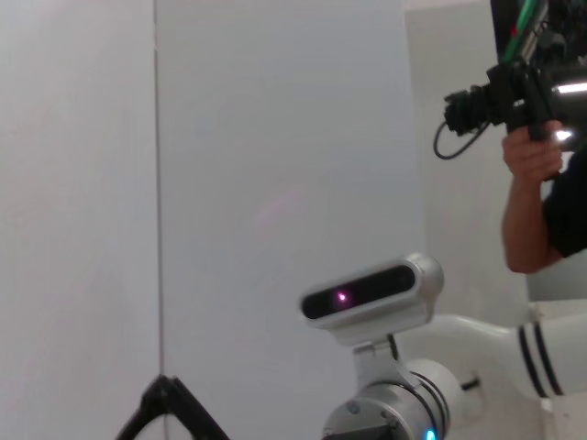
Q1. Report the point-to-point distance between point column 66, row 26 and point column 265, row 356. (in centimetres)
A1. 50.2 cm

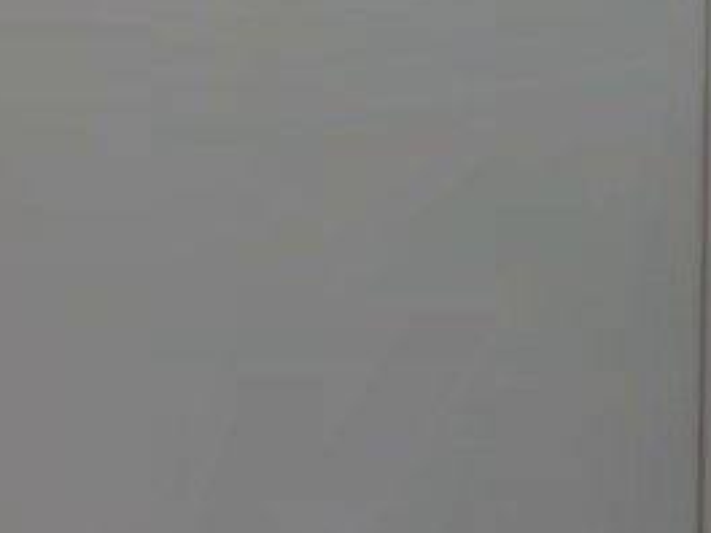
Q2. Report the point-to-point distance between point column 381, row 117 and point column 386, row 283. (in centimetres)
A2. 5.0 cm

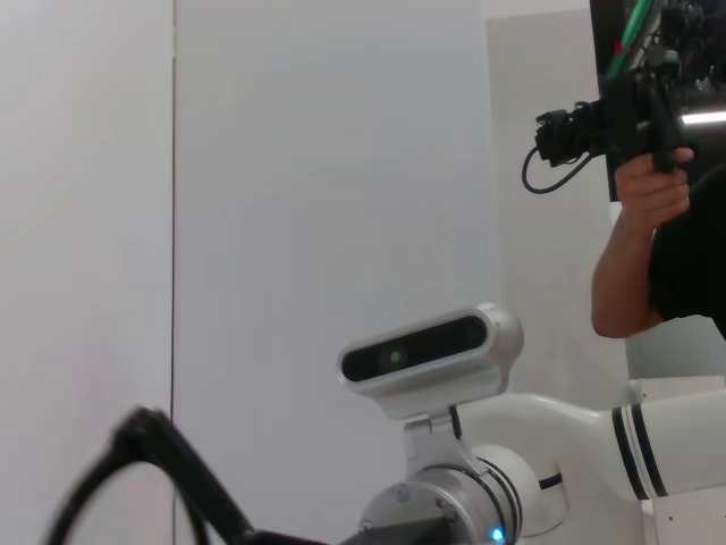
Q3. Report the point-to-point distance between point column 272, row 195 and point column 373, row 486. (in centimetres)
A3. 36.5 cm

